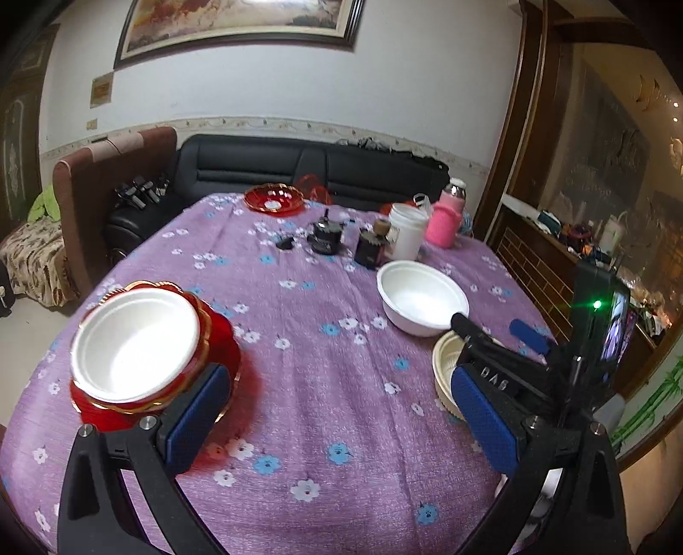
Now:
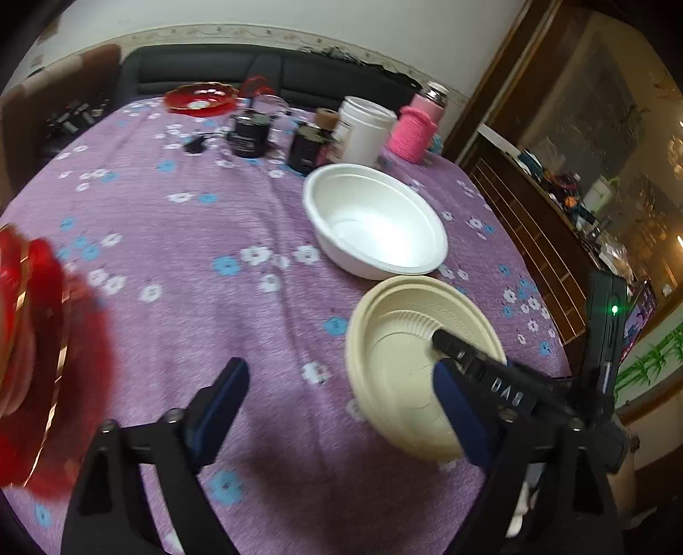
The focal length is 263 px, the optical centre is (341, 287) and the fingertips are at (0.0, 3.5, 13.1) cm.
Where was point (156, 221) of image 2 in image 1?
[273, 299]
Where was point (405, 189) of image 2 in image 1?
[440, 275]
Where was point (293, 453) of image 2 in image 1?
[380, 433]
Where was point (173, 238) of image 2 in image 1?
[290, 311]
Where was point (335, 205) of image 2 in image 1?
[395, 289]
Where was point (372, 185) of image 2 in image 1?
[417, 274]
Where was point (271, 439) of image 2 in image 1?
[367, 424]
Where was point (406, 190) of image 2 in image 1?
[440, 276]
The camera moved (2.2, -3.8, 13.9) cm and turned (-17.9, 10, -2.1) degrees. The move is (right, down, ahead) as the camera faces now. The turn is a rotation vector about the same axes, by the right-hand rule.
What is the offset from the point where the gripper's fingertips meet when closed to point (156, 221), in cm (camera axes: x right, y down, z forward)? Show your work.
Match in image 1: (273, 299)
Lens distortion: too large to triangulate
Depth by eye ≈ 21.0 cm
Right of the camera ≈ -18.6 cm
Down from the camera ≈ -6.7 cm
Offset = (right, down, depth) − fingertips = (-18.6, -6.7, 21.0) − (0.0, 3.5, 13.1) = (-18.6, -10.2, 7.9) cm
Is that point where the fingertips would close? no
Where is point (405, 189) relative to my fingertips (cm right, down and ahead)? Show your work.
Match in image 1: (440, 275)
Lens distortion: small
With the camera's turn undone = (440, 275) rotated by (17.9, -10, 2.1) degrees = (396, 194)
Disparity in x = 396 − 405 = -9 px, too small to triangulate
Depth by eye ≈ 28.8 cm
Right of the camera ≈ 7.6 cm
Down from the camera ≈ -11.6 cm
Offset = (right, down, depth) − fingertips = (7.6, -11.6, 28.8) − (0.0, 3.5, 13.1) = (7.6, -15.1, 15.7) cm
Is that point where the fingertips would close? no
